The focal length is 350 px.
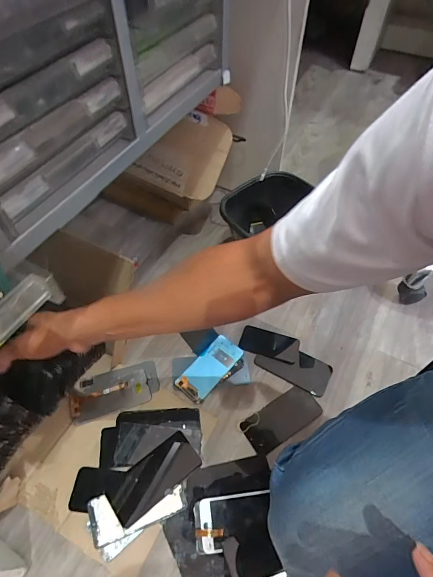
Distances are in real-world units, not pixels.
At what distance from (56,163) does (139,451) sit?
1.650 feet

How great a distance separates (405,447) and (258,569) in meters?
0.411

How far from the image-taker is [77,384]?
2.352 feet

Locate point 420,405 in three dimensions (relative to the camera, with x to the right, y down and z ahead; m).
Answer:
(0.217, 0.125, 0.375)

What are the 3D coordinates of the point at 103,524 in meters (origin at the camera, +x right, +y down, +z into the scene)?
(-0.186, 0.390, 0.580)

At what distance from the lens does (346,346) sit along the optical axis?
791mm

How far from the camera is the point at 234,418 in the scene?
0.698m

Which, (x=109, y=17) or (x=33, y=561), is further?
(x=33, y=561)

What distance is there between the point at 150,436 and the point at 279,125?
32.00 inches

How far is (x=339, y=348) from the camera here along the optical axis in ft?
2.595

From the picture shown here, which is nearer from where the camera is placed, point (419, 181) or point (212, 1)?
point (419, 181)

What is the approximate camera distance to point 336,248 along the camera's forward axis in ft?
0.911

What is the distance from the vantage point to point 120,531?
577 mm

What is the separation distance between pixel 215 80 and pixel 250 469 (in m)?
0.755

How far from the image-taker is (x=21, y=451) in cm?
64.7

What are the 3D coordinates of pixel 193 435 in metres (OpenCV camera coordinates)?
(-0.044, 0.279, 0.668)

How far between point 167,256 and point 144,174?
21.6 centimetres

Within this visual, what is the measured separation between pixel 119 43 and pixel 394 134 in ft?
1.346

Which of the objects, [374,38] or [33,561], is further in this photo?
[374,38]

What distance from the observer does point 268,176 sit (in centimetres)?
78.9

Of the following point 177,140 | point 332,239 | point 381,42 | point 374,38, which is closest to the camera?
point 332,239

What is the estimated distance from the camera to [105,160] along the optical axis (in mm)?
514

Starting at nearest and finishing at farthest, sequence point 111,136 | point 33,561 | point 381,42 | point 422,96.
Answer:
point 422,96 → point 111,136 → point 33,561 → point 381,42
